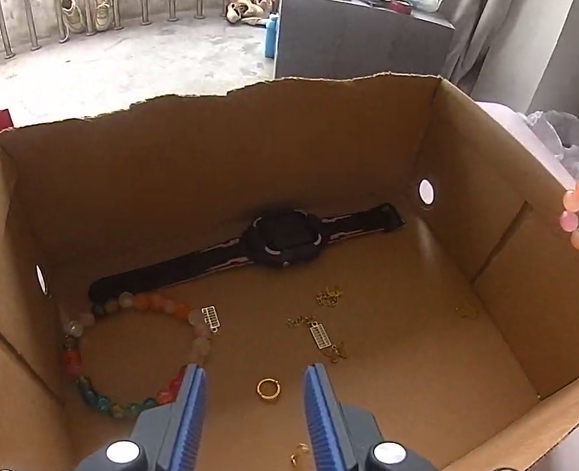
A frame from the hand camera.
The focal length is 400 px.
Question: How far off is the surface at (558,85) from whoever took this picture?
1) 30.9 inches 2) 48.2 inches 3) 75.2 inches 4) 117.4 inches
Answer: 2

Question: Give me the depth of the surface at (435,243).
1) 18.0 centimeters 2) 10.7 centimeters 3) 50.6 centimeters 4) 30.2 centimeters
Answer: 4

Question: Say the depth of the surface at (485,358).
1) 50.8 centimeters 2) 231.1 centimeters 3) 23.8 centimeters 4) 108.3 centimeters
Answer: 3

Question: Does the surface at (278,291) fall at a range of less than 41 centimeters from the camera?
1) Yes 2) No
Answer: 1

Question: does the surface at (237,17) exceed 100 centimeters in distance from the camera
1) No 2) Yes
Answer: 2

